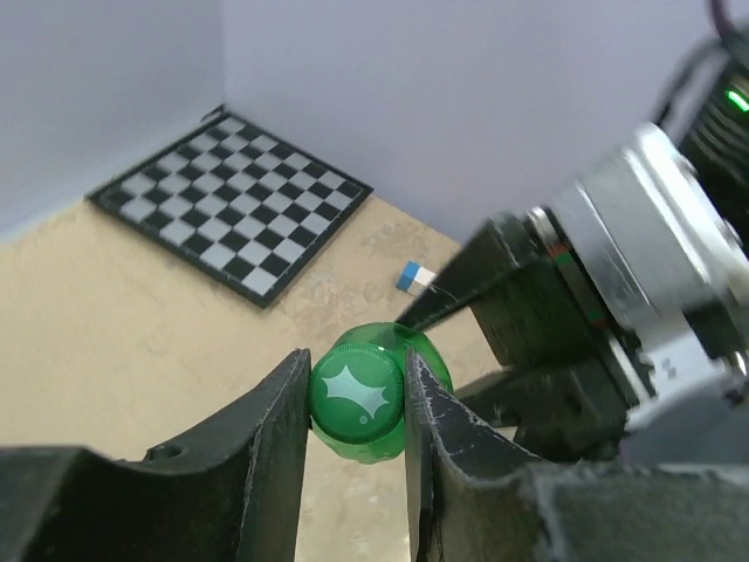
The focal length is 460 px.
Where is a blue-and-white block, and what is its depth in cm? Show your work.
Pixel: (414, 280)
Edge pixels: (409, 291), (422, 266)
Apparent span = sqrt((422 - 409)^2 + (291 - 266)^2) = 28 px
Physical span ≈ 4.3 cm
Distance = focal length * physical span / apparent span = 460 * 4.3 / 28 = 70.6 cm
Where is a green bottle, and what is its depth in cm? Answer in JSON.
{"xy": [357, 381], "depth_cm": 13.2}
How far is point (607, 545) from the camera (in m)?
0.03
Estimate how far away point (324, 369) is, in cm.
13.4
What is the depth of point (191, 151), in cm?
75.1
